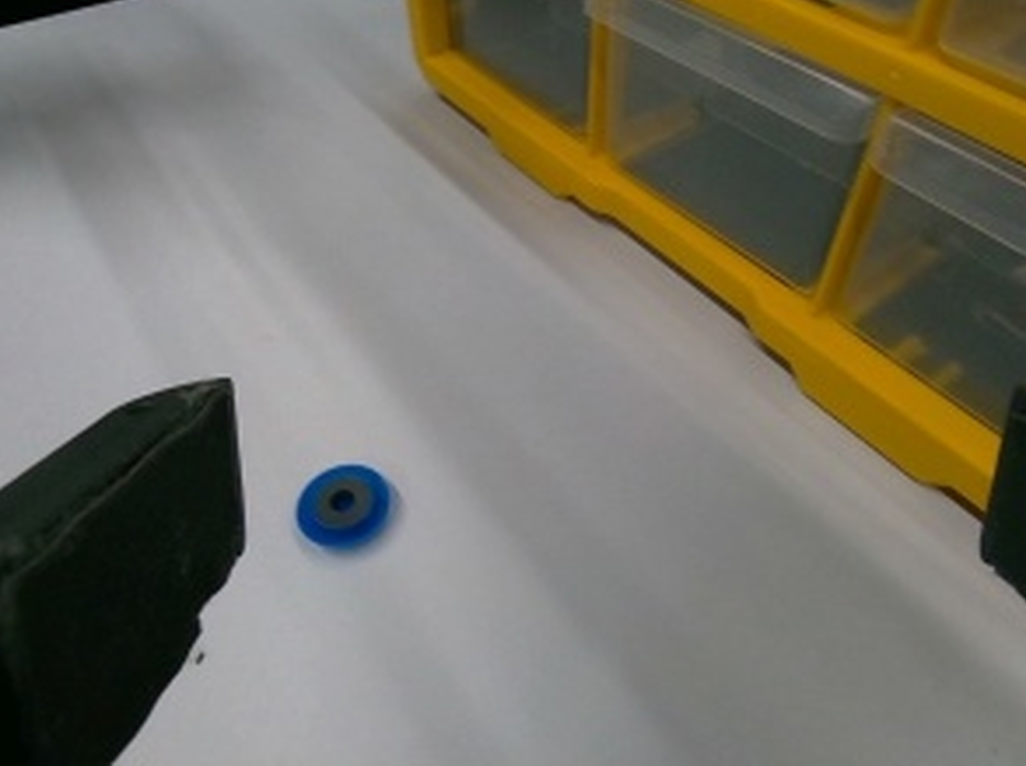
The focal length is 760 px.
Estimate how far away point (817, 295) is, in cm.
25.7
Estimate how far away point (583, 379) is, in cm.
27.5
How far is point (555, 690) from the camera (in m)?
0.202
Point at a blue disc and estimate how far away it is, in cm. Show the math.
Pixel: (348, 494)
Edge pixels: (299, 507), (390, 507)
Span in the image = 390 - 299 = 91 px
True span: about 2.8 cm
Depth = focal length * true span / span in the image = 760 * 2.8 / 91 = 23.4 cm
